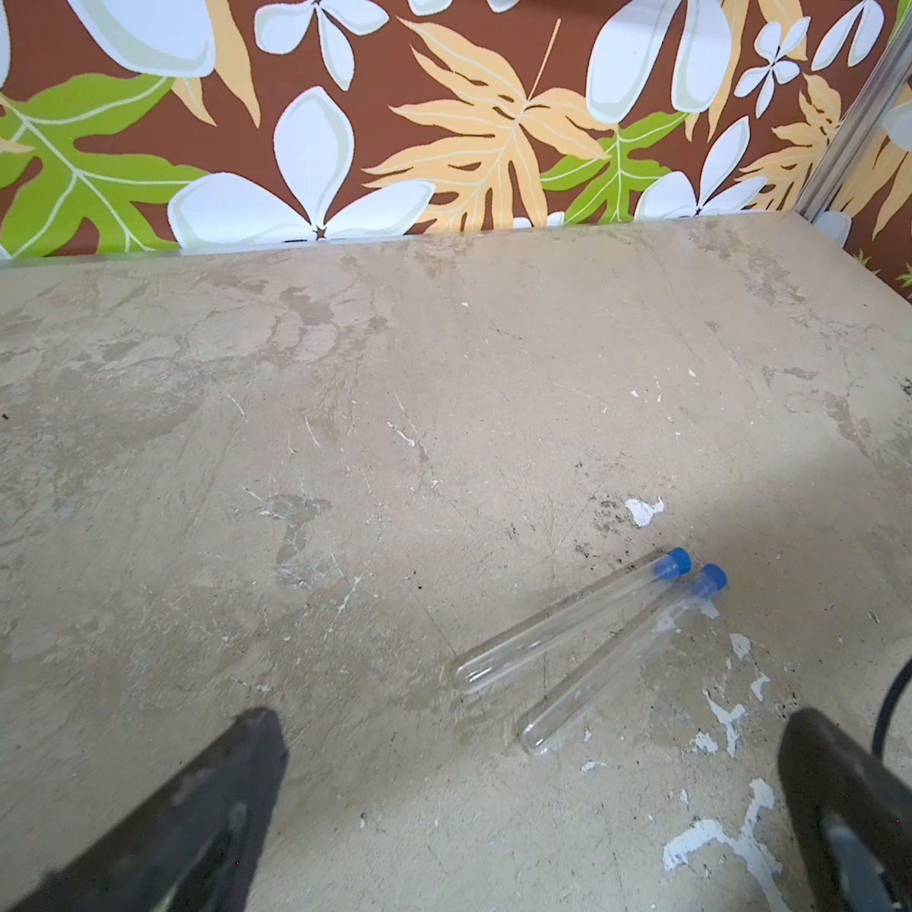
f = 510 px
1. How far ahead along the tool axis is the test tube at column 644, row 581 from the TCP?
7.5 in
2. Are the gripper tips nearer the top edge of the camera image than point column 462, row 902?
yes
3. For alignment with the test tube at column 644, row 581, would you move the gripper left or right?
right
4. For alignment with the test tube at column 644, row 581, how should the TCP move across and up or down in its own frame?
right by 2.8 in and down by 5.0 in
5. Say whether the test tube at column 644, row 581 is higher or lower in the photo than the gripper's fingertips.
higher
